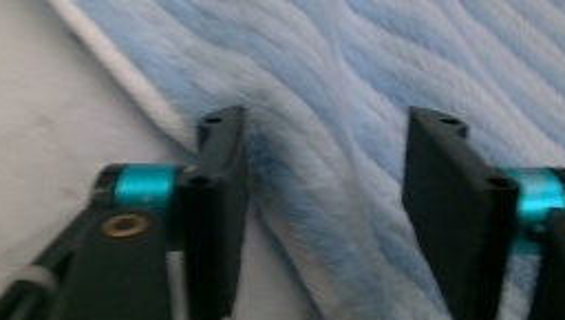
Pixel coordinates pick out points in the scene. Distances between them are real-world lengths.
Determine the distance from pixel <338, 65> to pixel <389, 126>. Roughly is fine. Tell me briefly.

Just about 0.02 meters.

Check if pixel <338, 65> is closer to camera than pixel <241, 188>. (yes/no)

no

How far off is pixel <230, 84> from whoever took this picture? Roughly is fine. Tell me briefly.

Its depth is about 0.10 meters.

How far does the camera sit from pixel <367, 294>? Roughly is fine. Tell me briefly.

0.09 meters, roughly.

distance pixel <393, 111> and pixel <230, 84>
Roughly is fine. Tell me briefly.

They're about 0.04 meters apart.

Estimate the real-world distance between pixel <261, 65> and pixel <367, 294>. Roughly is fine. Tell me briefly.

approx 0.05 meters

